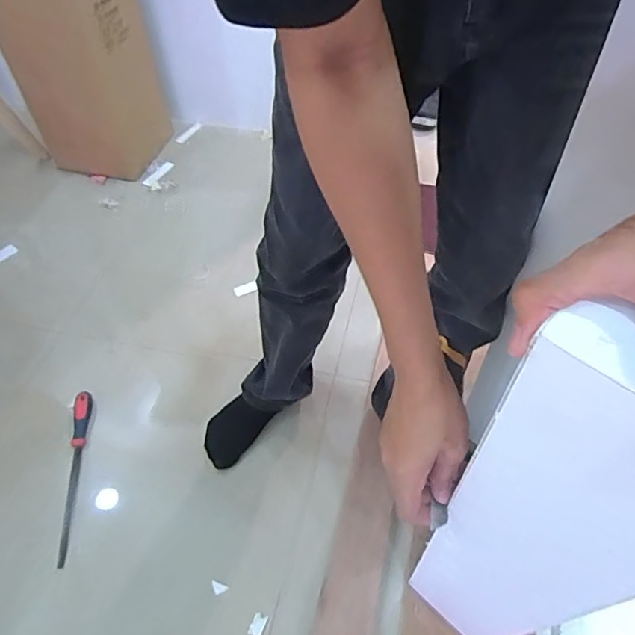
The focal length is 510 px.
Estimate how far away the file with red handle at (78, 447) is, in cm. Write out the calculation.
Edge pixels: (82, 391), (64, 565)
Real size ~ 30.5 cm
Apparent size = sqrt((82 - 64)**2 + (565 - 391)**2) = 175 px
Depth = focal length * real size / apparent size = 510 * 30.5 / 175 = 88.9 cm
